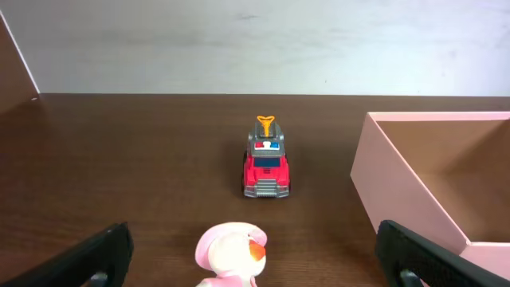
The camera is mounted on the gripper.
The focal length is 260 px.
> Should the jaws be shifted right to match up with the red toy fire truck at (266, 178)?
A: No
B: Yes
B
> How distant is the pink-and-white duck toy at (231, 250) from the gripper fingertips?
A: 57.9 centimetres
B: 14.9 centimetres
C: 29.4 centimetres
B
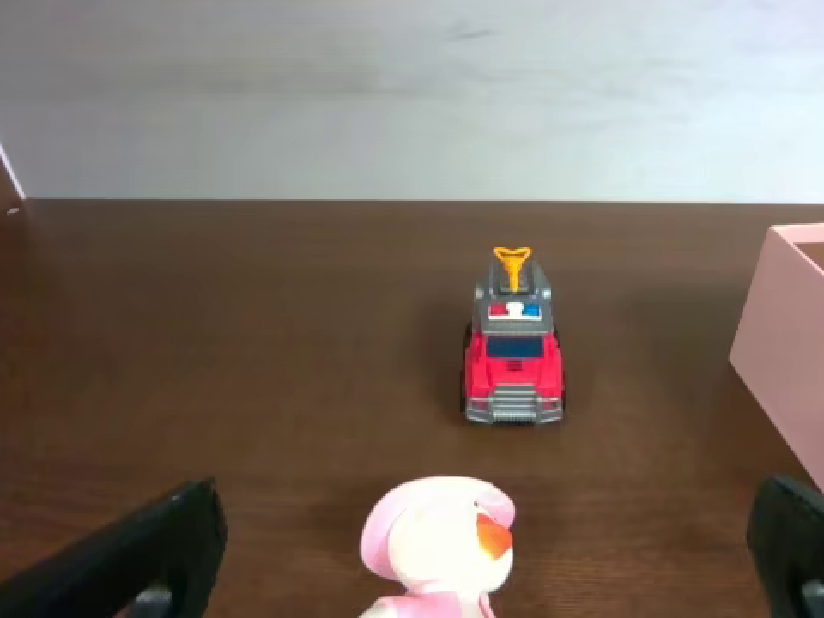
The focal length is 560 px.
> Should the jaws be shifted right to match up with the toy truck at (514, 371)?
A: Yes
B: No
A
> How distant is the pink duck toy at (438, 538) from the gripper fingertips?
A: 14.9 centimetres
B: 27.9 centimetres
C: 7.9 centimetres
A
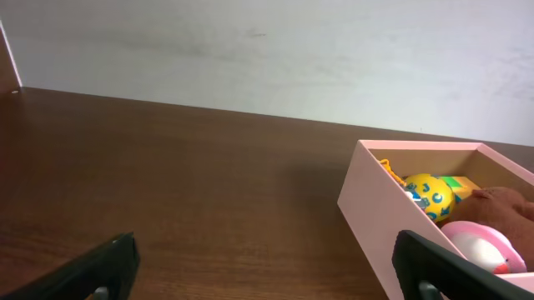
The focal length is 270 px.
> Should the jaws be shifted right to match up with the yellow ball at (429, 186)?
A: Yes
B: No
A
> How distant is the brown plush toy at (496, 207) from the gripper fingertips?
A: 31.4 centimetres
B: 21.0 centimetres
A
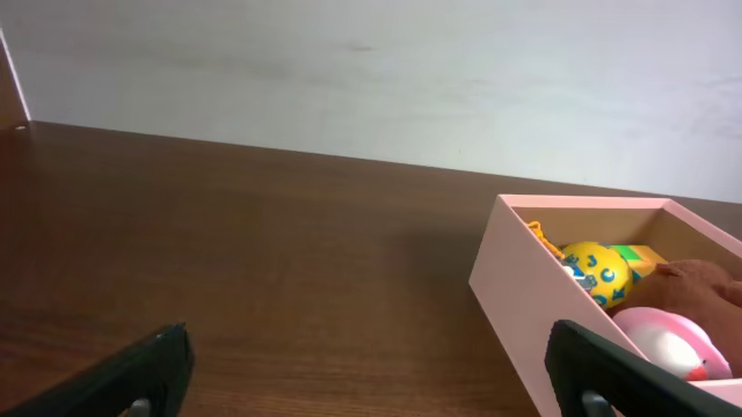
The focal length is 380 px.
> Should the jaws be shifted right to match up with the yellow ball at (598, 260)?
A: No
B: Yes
B
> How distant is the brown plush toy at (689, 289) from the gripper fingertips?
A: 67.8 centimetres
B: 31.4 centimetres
B
